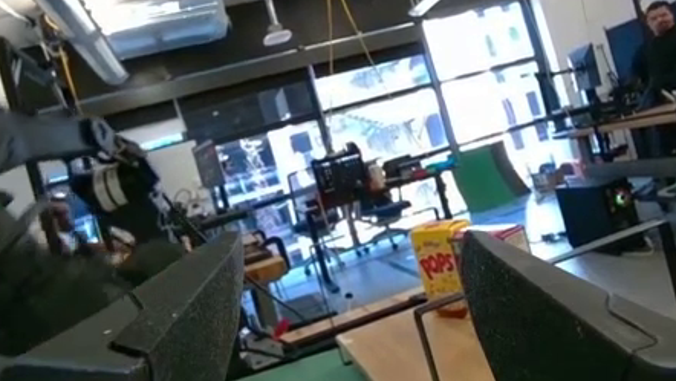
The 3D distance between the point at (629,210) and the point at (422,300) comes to 9 feet.
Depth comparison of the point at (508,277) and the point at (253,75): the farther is the point at (253,75).
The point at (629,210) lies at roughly 10 feet from the camera.
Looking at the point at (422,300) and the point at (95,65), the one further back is the point at (95,65).
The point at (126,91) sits 14 feet from the camera.
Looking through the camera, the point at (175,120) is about 15 feet away.
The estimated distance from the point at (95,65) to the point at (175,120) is 3 feet.
